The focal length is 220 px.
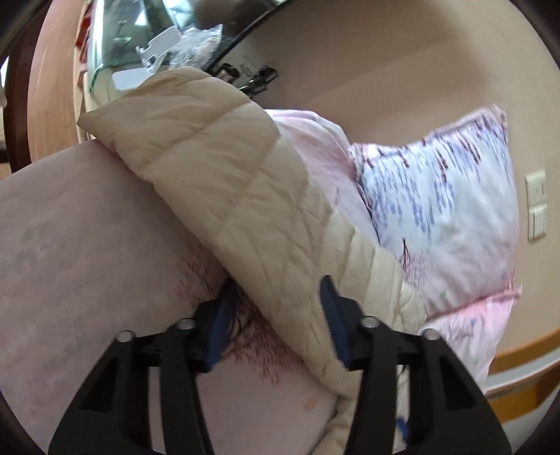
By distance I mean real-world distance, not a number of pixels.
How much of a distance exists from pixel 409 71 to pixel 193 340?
1.919 ft

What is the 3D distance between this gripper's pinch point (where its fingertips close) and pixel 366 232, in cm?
26.0

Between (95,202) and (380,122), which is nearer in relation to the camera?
(95,202)

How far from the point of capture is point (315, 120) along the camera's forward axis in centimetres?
27.9

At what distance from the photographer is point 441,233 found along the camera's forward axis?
12.74 inches

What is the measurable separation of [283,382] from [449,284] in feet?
1.37

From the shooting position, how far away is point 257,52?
473mm

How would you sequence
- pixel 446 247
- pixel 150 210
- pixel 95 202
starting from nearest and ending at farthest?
pixel 95 202 → pixel 150 210 → pixel 446 247

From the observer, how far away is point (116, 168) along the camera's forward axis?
85mm

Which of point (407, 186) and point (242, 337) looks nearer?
point (242, 337)

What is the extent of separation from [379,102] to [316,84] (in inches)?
6.63

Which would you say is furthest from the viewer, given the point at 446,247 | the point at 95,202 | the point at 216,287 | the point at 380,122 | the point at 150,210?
the point at 380,122

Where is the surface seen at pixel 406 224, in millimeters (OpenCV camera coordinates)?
(230, -8, 342)

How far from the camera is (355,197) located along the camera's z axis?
34.4 cm

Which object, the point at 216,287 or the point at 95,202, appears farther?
the point at 216,287

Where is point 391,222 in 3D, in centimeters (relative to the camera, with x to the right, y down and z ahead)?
(20.4, -1.1, 35.5)

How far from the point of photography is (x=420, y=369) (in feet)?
0.17

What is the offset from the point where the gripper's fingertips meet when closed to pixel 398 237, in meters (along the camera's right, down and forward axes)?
(0.220, -0.018, 0.223)

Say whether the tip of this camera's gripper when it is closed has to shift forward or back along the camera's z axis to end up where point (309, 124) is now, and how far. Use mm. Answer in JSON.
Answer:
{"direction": "forward", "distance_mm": 132}

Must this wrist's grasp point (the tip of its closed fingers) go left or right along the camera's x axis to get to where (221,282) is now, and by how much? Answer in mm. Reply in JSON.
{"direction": "left", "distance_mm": 34}

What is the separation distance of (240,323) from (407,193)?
0.35 metres

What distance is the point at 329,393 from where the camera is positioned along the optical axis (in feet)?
0.59

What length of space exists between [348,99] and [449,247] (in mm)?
409

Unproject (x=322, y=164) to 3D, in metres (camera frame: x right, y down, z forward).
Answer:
(0.057, -0.084, 0.269)

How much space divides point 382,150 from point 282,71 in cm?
36.1

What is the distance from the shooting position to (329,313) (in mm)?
96

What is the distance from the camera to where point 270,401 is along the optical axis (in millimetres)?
124
